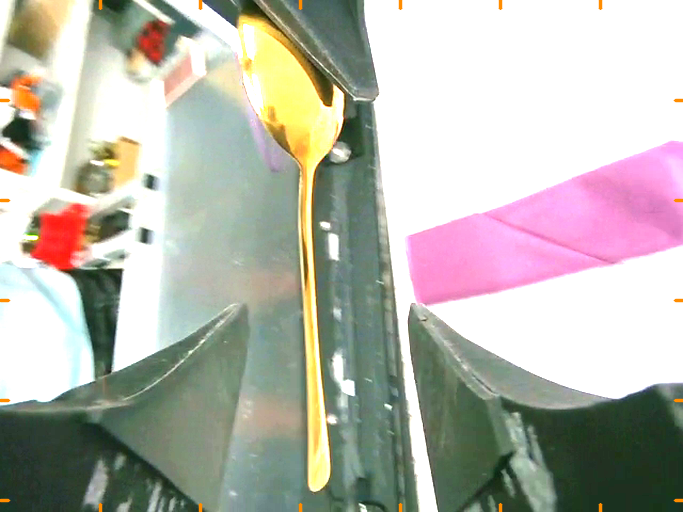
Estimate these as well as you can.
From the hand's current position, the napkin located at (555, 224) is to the right.
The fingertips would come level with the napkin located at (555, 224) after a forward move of 7.2 inches.
